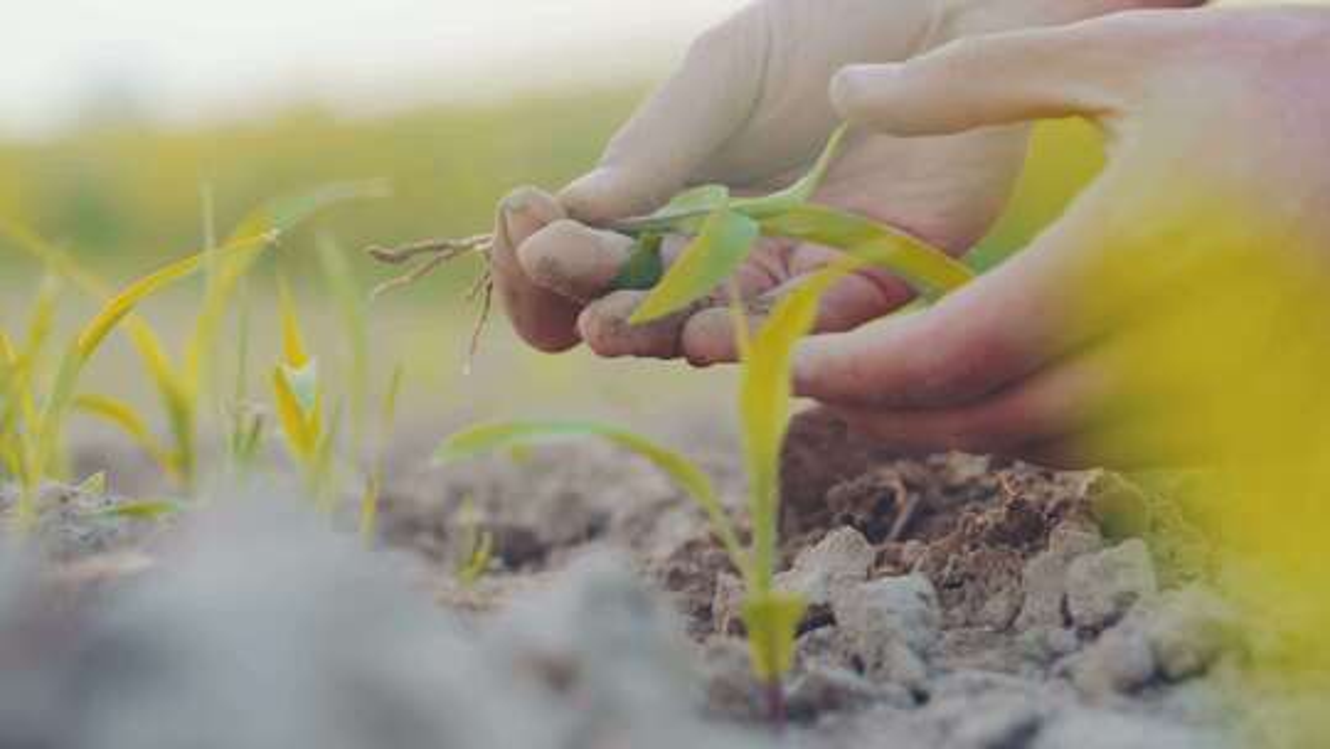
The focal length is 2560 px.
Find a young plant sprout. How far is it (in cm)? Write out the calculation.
Location: (725, 245)
Edges: (380, 259), (961, 264)
Apparent size = √((961 - 380)² + (264 - 259)²) = 581 px
Actual size ≈ 12.2 cm
Depth = focal length · actual size / apparent size = 2560 · 12.2 / 581 = 53.8 cm
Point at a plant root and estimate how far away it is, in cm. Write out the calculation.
Location: (432, 264)
Edges: (370, 247), (493, 299)
Apparent size = √((493 - 370)² + (299 - 247)²) = 134 px
Actual size ≈ 3.2 cm
Depth = focal length · actual size / apparent size = 2560 · 3.2 / 134 = 61.1 cm
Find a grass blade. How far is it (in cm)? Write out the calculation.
Location: (774, 410)
Edges: (757, 592), (818, 272)
Apparent size = √((818 - 757)² + (592 - 272)²) = 326 px
Actual size ≈ 5.8 cm
Depth = focal length · actual size / apparent size = 2560 · 5.8 / 326 = 45.5 cm
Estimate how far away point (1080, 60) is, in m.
0.561
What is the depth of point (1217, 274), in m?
0.549
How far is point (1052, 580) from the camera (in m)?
0.530
